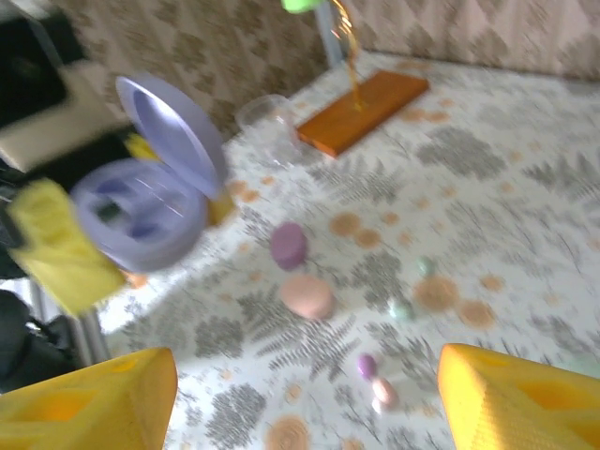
Aiming the end effector at the lilac bud at [366, 364] requires, in the camera image, a move down.
Relative to the gripper's fingertips, the pink bud at [382, 394] is positioned 6.7 centimeters right, 18.5 centimeters down and 14.6 centimeters forward.
Ignoring sideways offset, the mint bud at [401, 309] is ahead of the fingertips along the gripper's axis by 21.4 centimeters.
To center on the mint bud at [401, 309], the arm must translate right.
Only counting the approach direction, the closed pink oval case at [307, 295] is forward of the fingertip plane by 24.4 centimeters.
The side of the gripper that the lilac bud at [366, 364] is on is the right.
Projected onto the approach axis, the distance from the fingertips to the lilac bud at [366, 364] comes to 17.2 centimeters.
